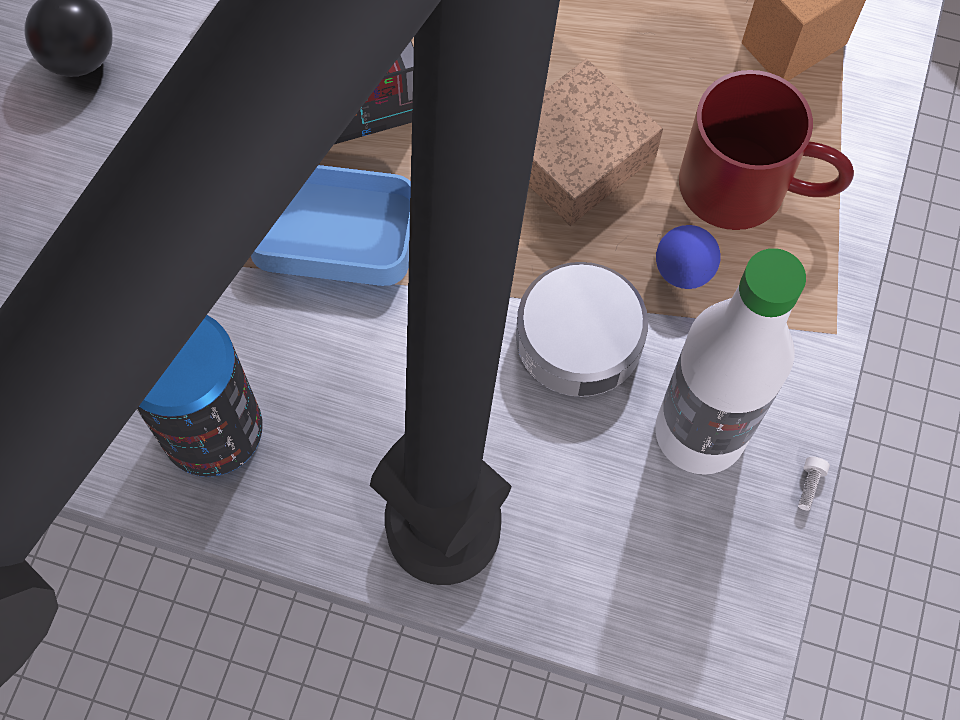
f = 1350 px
1. Report the depth value at the bolt located at (812,480). No need to be exact.
85 centimetres
2. Report the depth value at the tray located at (342,229). No need to be exact.
93 centimetres
3. Report the depth value at the can located at (204,406). No need to be exact.
76 centimetres
4. Report the depth value at pixel (883,268). No need to be exact.
92 centimetres
5. Report the depth value at pixel (27,480). No need to be exact.
33 centimetres
6. Report the depth value at pixel (239,325). No need to be exact.
90 centimetres
7. Estimate the true distance between the can located at (204,406) and the bottle located at (731,367). No need to be exact.
29 centimetres
